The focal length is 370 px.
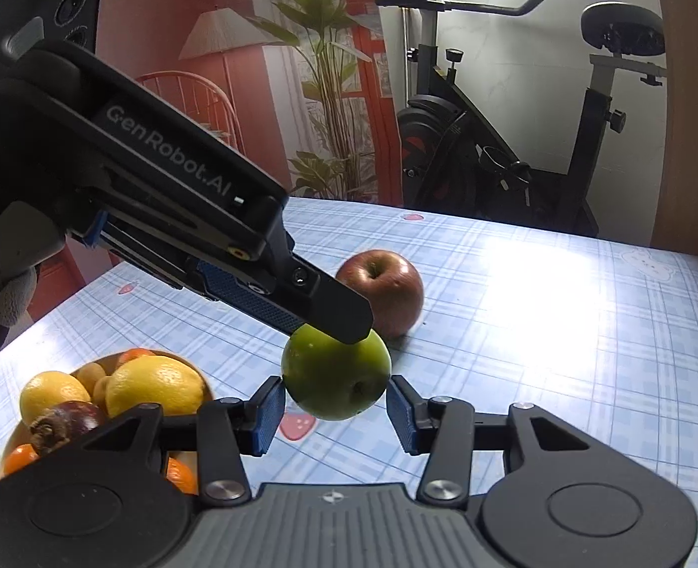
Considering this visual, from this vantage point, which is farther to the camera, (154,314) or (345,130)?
(345,130)

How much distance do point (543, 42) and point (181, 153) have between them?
4.289 feet

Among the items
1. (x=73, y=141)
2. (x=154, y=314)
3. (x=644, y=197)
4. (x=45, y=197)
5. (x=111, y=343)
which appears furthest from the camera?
(x=644, y=197)

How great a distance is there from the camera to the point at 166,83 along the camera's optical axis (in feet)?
2.430

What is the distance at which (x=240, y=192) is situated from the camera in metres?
0.084

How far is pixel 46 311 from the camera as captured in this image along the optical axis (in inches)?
30.08

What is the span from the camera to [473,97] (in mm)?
1225

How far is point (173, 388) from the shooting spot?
194 millimetres

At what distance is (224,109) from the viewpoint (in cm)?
85.1

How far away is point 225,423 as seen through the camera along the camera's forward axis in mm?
79

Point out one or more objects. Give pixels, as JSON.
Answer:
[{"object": "bowl", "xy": [12, 444]}]

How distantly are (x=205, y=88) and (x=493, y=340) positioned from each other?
89.7 centimetres

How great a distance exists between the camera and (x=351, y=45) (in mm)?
939

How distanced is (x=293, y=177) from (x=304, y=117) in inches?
6.94

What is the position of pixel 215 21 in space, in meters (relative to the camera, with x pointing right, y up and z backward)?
(-0.329, 0.670, -0.725)

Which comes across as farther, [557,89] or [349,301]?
[557,89]

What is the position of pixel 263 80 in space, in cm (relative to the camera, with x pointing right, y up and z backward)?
(-22.3, 54.4, -86.8)

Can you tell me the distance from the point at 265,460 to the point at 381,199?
3.620ft
